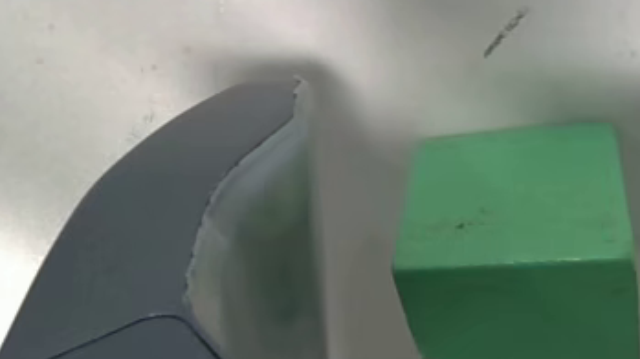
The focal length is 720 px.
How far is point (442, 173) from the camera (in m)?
0.14
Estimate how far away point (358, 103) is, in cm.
15.4
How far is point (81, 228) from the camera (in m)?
0.09
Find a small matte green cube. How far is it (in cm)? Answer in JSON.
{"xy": [514, 261], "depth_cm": 11.2}
